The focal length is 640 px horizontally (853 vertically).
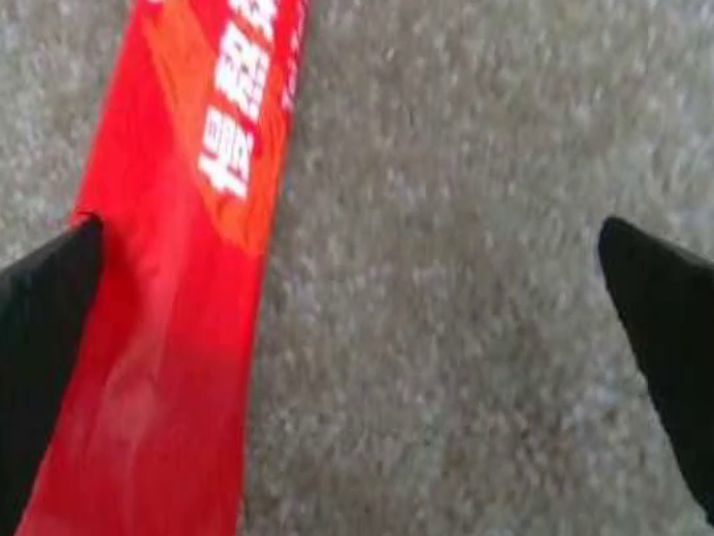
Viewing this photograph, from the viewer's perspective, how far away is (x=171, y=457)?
0.127 m

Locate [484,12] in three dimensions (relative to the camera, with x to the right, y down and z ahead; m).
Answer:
(0.036, -0.055, 0.187)

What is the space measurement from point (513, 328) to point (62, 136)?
138 mm

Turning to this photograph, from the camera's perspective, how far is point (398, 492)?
0.159 metres

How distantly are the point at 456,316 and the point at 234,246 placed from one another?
59 mm

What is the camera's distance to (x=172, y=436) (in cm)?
12.8

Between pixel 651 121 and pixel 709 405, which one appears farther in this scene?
pixel 651 121

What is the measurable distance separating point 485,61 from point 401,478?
8.9 cm

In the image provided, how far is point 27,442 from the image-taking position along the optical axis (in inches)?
3.81

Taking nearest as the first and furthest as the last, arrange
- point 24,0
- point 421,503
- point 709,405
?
point 709,405 < point 421,503 < point 24,0

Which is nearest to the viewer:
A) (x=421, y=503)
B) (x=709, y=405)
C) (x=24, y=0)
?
(x=709, y=405)

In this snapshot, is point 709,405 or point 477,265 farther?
point 477,265

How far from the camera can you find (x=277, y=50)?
0.159m

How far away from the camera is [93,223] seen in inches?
5.12

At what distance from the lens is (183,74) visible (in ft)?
0.467

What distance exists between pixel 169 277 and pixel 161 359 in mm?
14

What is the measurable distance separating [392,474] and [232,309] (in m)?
0.051

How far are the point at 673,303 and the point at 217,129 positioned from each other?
95 millimetres

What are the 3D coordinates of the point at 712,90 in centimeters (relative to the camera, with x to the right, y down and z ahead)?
(9.4, -3.5, 17.7)

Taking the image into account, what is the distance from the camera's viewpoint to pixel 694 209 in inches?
6.67

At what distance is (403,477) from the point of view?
6.30 inches

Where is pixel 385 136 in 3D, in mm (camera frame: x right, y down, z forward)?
(8, -27, 180)
